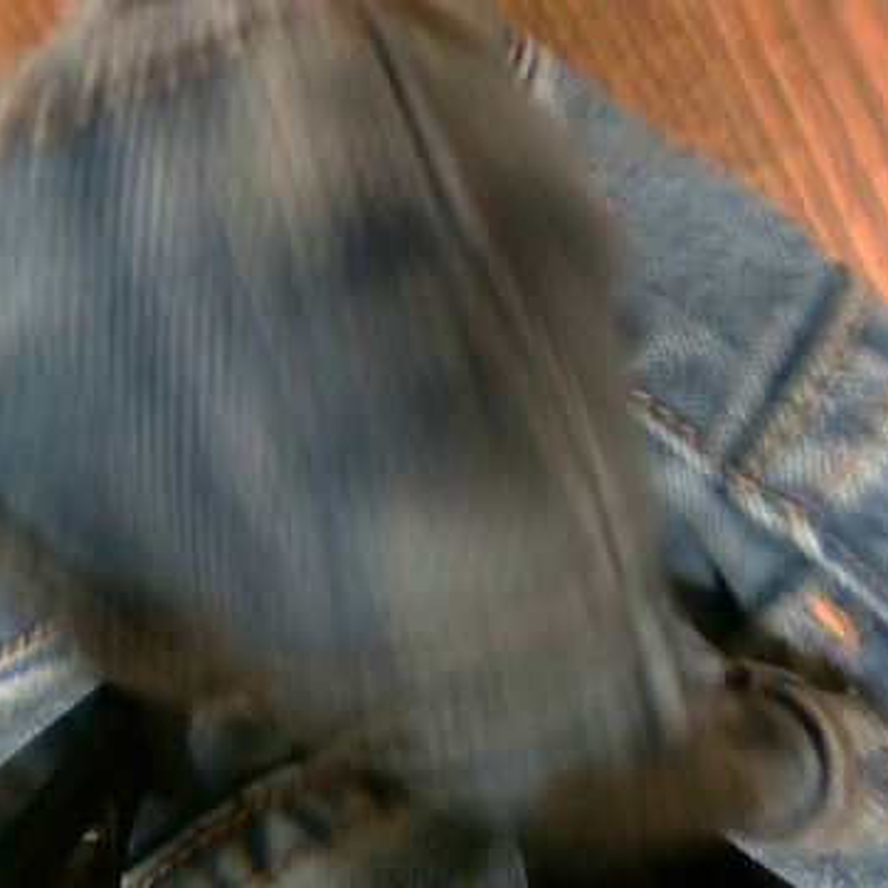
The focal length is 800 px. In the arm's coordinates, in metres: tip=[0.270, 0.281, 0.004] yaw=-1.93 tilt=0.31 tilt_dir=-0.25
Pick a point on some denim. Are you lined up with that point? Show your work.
Denim: at (196, 299)
Going straight down, the gripper lands at: (324, 728)
Error right in the picture: about -0.017 m
Error up in the picture: about 0.050 m
Picture right, in the arm's axes = (cos(yaw), sin(yaw)) = (cos(-1.93), sin(-1.93)) = (-0.352, -0.936)
Picture up, in the arm's axes = (-sin(yaw), cos(yaw)) = (0.936, -0.352)
Move = error right * picture right + error up * picture up = -0.017 * (-0.352, -0.936) + 0.050 * (0.936, -0.352) = (0.053, -0.002) m
New position = tip + move = (0.270, 0.281) + (0.053, -0.002) = (0.323, 0.279) m
Length of the move = sqrt(0.053^2 + (-0.002)^2) = 0.053 m
Lined up (within 0.02 m)? 0.053 >= 0.02, so no
